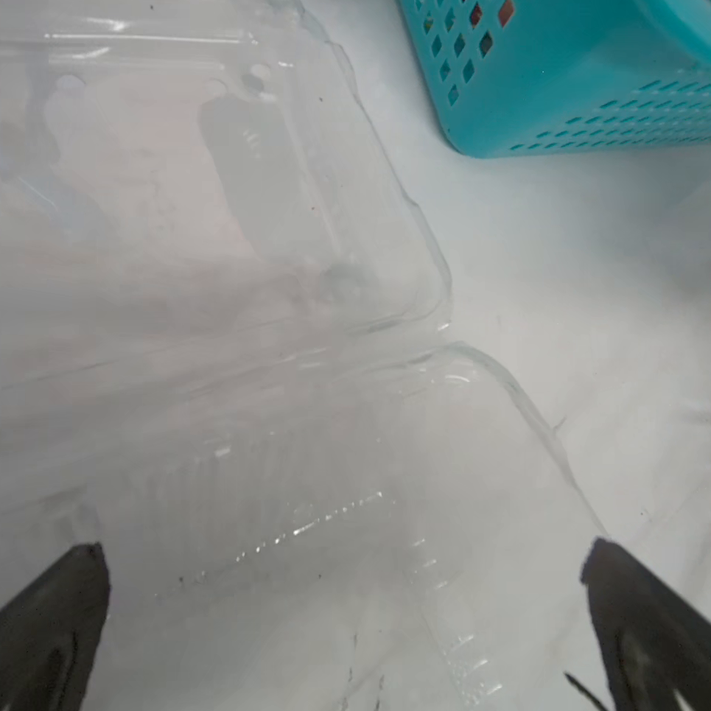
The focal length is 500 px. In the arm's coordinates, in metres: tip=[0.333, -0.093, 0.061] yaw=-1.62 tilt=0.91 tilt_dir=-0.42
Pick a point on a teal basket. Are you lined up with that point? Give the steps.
Teal basket: at (573, 48)
Spot straight below the gripper: (273, 549)
Gap right in the picture ≈ 0.056 m
Gap up in the picture ≈ 0.121 m
Picture right, in the arm's axes = (cos(yaw), sin(yaw)) = (cos(-1.62), sin(-1.62)) = (-0.049, -0.999)
Picture up, in the arm's axes = (-sin(yaw), cos(yaw)) = (0.999, -0.049)
Move = gap right * picture right + gap up * picture up = 0.056 * (-0.049, -0.999) + 0.121 * (0.999, -0.049) = (0.118, -0.062) m
Goal = tip + move = (0.333, -0.093) + (0.118, -0.062) = (0.451, -0.155) m
Distance to move = sqrt(0.118^2 + (-0.062)^2) = 0.133 m
Lined up (within 0.02 m)? 0.133 >= 0.02, so no
